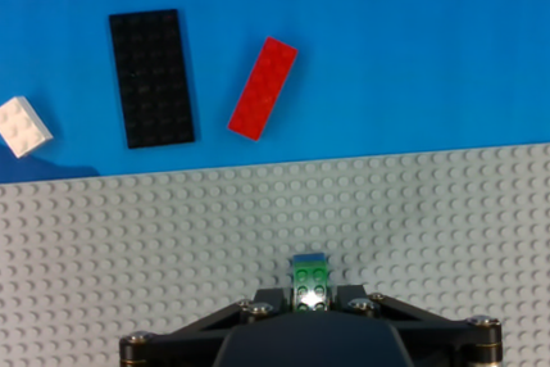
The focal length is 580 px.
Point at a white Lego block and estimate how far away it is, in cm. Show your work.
Location: (19, 125)
Endpoints: (5, 104), (36, 148)
Apparent size = sqrt((36 - 5)^2 + (148 - 104)^2) = 54 px
Physical size: about 2.4 cm
Distance = focal length * physical size / apparent size = 580 * 2.4 / 54 = 25.8 cm
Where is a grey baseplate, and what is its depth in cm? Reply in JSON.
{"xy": [53, 264], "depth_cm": 28.4}
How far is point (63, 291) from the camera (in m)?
0.287
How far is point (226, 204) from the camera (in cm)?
28.5
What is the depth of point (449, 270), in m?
0.293
